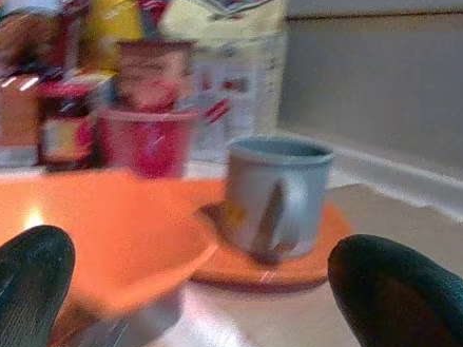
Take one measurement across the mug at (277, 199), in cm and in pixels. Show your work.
True size ≈ 7.3 cm
Edges: (226, 190), (322, 208)
Size in pixels = √((322 - 226)² + (208 - 190)²) = 98 px
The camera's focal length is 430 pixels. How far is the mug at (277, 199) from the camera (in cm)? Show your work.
Depth = focal length × true size / size in pixels = 430 × 7.3 / 98 = 32.0 cm
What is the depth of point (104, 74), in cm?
55.8
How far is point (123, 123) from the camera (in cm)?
48.2
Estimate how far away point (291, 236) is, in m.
0.295
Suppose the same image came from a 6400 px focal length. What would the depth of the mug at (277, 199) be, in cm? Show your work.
Depth = focal length × true size / size in pixels = 6400 × 7.3 / 98 = 476.7 cm
